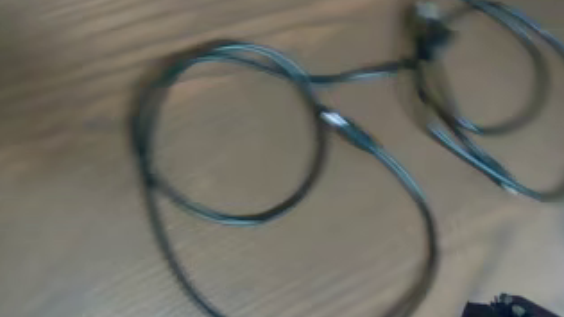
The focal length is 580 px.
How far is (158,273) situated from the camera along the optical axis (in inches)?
13.21

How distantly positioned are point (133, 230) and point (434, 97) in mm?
242

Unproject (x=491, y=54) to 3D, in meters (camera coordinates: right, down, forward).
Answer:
(0.162, -0.082, 0.479)

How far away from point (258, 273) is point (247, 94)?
116 millimetres

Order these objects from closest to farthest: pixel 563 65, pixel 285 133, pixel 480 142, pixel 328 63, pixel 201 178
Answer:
pixel 201 178
pixel 285 133
pixel 328 63
pixel 480 142
pixel 563 65

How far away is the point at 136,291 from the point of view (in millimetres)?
328

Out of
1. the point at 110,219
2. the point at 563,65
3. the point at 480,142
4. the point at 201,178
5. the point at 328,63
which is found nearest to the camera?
the point at 110,219

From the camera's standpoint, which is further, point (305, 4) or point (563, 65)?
point (563, 65)

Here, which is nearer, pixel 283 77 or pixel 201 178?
pixel 201 178

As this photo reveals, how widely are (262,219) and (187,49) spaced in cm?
12.2

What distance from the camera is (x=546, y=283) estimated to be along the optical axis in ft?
1.434

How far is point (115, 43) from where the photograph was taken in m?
0.362

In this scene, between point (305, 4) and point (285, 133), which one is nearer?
point (285, 133)

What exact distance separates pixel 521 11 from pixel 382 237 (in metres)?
0.243

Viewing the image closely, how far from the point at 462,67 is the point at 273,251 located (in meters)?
0.215

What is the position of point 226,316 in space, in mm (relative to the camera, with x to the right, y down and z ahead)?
(-33, 92, 345)

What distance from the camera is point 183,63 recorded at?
0.376 meters

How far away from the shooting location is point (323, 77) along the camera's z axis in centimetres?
41.4

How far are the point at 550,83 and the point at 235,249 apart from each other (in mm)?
300

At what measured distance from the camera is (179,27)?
1.255ft

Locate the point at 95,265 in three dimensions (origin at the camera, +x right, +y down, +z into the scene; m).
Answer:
(-0.106, 0.061, 0.323)

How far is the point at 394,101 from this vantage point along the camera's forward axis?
1.418 ft

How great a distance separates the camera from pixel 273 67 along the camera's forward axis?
0.401 m
